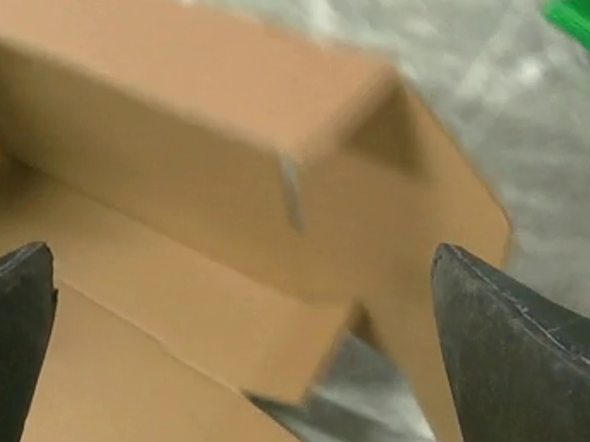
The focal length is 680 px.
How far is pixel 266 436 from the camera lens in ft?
1.143

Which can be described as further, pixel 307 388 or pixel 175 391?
pixel 175 391

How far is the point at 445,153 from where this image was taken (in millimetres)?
237

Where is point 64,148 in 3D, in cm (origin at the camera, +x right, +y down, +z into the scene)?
(-14.3, -4.5, 40.8)

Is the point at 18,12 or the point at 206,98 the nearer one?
the point at 206,98

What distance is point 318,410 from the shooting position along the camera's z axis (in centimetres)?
38.9

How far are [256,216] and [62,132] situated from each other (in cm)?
14.0

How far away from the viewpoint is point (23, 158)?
457 mm

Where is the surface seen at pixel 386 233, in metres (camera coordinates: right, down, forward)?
(0.038, 0.005, 0.289)

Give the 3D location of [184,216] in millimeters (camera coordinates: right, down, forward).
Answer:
(-64, -3, 387)

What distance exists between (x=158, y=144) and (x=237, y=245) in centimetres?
7.4

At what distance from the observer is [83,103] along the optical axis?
0.356 meters

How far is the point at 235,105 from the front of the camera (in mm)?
204

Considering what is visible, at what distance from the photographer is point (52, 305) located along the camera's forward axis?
0.148m

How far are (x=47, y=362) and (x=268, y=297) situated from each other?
0.133m

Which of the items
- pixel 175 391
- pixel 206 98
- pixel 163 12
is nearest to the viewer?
pixel 206 98

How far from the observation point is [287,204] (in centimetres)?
31.7

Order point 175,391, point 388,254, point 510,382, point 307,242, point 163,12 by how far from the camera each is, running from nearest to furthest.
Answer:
point 510,382, point 163,12, point 388,254, point 307,242, point 175,391

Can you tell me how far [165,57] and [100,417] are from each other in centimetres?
22.5

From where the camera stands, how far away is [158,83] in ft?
0.706

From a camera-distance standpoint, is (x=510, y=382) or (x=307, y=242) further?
(x=307, y=242)

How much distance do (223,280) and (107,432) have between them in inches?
4.10

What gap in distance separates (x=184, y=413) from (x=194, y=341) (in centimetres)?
4.0
